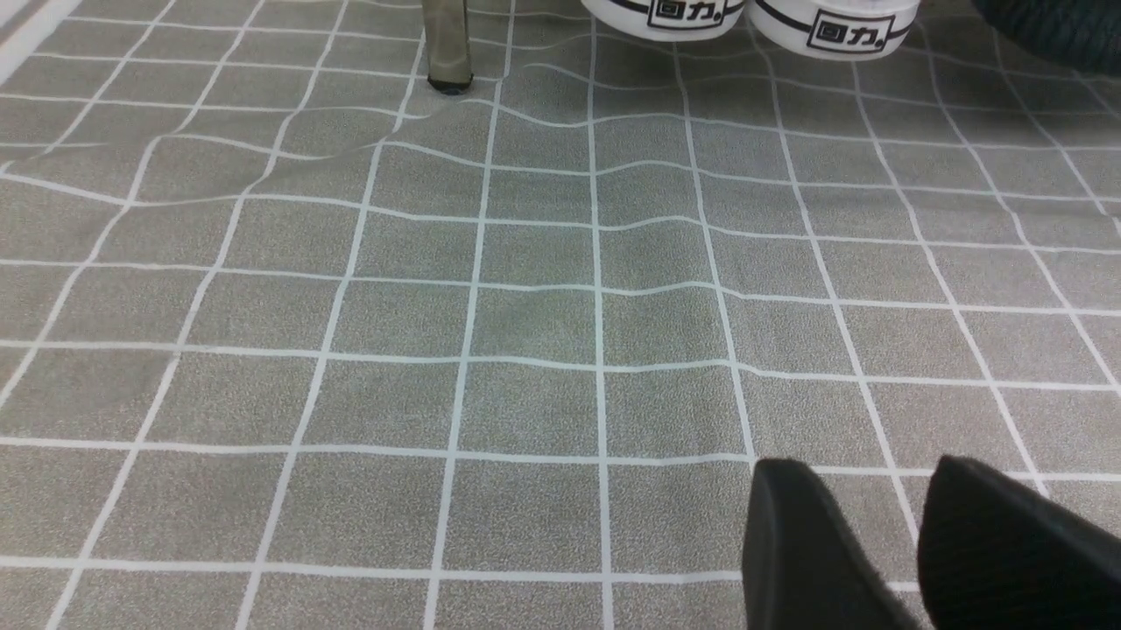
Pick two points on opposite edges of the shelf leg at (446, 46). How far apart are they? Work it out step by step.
Physical size ≈ 2.3 cm
Edges: (426, 48), (469, 45)
Size in pixels = √((469 − 426)² + (48 − 45)²) = 43 px
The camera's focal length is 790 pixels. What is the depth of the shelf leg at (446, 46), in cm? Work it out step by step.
Depth = focal length × physical size / size in pixels = 790 × 2.3 / 43 = 42.3 cm
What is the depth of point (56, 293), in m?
0.30
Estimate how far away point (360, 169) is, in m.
0.37
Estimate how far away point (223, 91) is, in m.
0.43
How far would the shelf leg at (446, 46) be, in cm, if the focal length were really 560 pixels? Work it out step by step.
Depth = focal length × physical size / size in pixels = 560 × 2.3 / 43 = 30.0 cm
